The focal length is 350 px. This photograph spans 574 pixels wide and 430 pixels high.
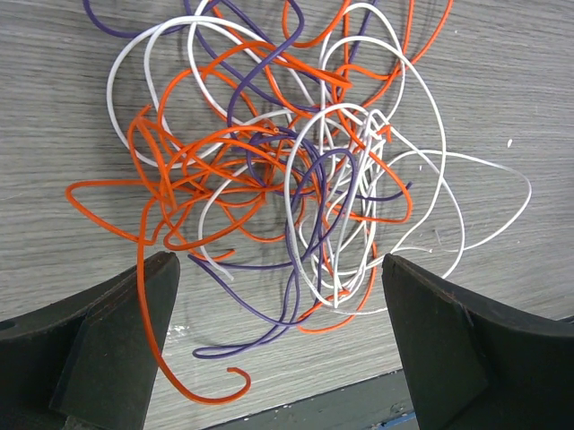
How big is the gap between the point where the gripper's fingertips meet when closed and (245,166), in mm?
50

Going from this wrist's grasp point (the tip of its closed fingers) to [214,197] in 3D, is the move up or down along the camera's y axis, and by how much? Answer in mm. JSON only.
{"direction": "up", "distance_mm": 27}

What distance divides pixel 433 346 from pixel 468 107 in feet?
0.58

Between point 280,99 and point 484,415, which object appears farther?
point 280,99

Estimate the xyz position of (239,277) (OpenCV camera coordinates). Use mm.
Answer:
(-27, 34, 196)

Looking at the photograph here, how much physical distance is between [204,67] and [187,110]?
24mm

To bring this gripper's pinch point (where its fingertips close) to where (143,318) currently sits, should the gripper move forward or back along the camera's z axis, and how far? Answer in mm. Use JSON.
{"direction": "back", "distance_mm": 39}

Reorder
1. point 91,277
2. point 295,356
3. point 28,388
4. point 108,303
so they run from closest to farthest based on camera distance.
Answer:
point 28,388 → point 108,303 → point 91,277 → point 295,356

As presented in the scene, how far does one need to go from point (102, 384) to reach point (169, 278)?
5.5cm

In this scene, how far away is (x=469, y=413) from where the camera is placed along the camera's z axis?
8.1 cm

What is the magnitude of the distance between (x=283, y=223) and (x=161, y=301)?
84 millimetres

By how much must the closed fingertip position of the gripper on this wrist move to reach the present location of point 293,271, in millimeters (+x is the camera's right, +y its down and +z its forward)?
(6, 11, 36)

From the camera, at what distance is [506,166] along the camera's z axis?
254mm

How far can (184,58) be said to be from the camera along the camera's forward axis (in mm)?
147

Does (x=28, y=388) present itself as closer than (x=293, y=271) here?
Yes

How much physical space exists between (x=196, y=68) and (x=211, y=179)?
0.171 feet

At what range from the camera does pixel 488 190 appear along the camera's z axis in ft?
0.84

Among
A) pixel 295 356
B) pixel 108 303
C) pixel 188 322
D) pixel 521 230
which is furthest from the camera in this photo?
pixel 521 230

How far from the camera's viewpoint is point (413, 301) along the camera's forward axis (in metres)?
0.11

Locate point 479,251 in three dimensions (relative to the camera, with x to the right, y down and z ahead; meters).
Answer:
(0.152, 0.027, 0.278)

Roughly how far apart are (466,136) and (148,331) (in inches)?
8.55

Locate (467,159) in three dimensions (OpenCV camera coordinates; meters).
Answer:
(0.121, -0.039, 0.235)

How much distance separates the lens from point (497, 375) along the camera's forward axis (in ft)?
0.23

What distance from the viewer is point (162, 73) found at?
0.15 m

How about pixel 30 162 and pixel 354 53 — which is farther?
pixel 354 53

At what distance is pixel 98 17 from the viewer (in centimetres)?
13.0

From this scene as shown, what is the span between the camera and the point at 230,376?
0.22m
